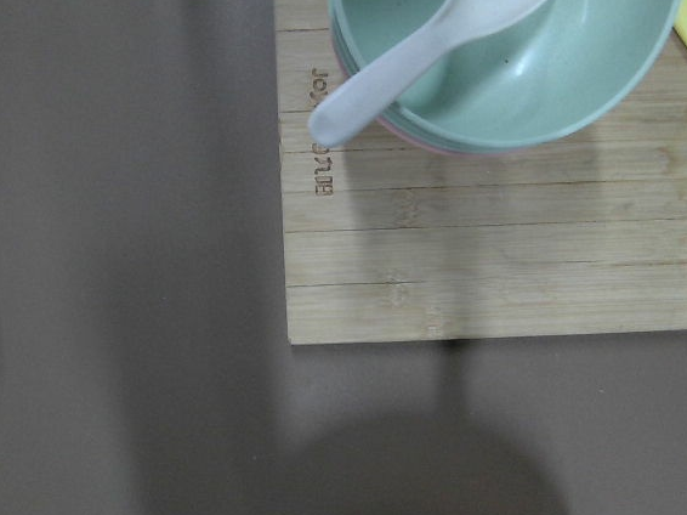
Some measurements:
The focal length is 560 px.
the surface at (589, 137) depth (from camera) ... 314 mm
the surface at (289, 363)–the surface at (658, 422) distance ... 220 mm
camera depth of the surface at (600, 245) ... 317 mm
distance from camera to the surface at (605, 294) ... 318 mm
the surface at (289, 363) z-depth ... 332 mm
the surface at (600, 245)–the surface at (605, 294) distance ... 28 mm
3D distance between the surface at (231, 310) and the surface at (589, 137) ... 227 mm
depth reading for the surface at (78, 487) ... 337 mm
